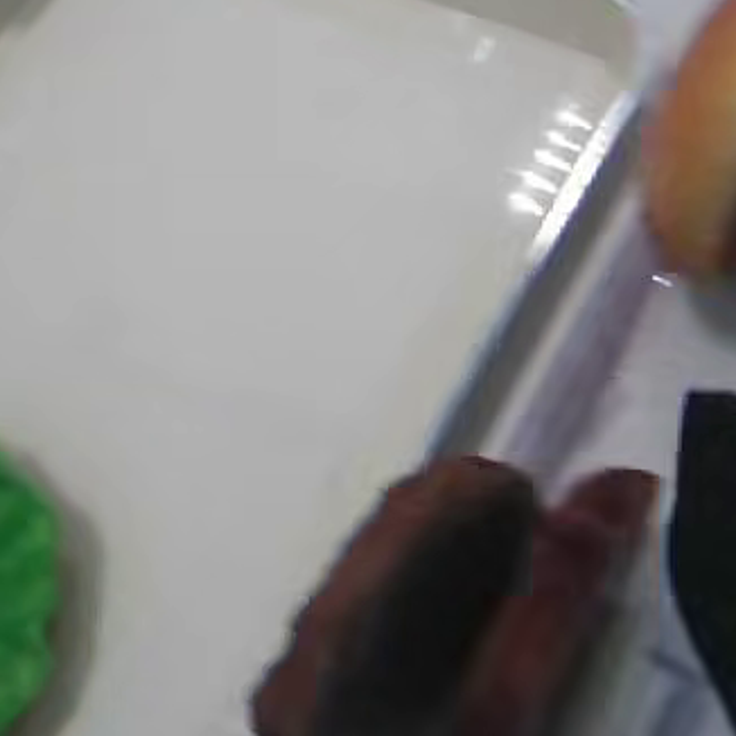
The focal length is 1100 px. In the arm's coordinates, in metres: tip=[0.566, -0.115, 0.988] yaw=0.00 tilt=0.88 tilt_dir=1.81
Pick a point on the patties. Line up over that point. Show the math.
Patties: pixel (463, 644)
Where the gripper would land: (470, 614)
Error right in the image ≈ -0.002 m
Error up in the image ≈ -0.006 m
Image right, in the arm's axes = (cos(yaw), sin(yaw)) = (cos(0.00), sin(0.00)) = (1.000, 0.000)
Image up, in the arm's axes = (-sin(yaw), cos(yaw)) = (0.000, 1.000)
Move = error right · image right + error up · image up = -0.002 · (1.000, 0.000) + (-0.006) · (0.000, 1.000) = (-0.002, -0.006) m
Goal = tip + move = (0.566, -0.115) + (-0.002, -0.006) = (0.564, -0.121) m
Length of the move = √((-0.002)² + (-0.006)²) = 0.006 m
Lined up before moving (within 0.02 m)? 0.006 < 0.02, so yes
